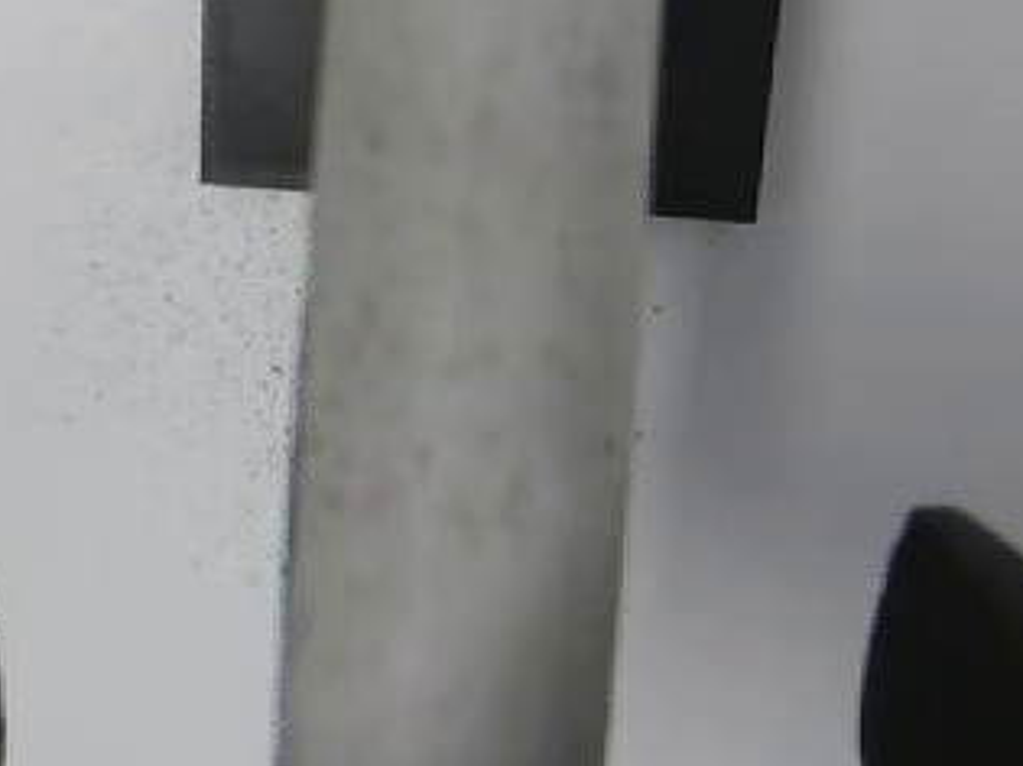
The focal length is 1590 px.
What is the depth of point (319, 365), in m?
0.092
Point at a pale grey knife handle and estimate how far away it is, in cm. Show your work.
Location: (449, 579)
Edge pixels: (302, 366), (636, 387)
Apparent span = sqrt((636 - 302)**2 + (387 - 366)**2) = 335 px
True span ~ 2.0 cm
Distance = focal length * true span / apparent span = 1590 * 2.0 / 335 = 9.5 cm
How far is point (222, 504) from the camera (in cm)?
24.2
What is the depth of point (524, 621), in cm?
9.2
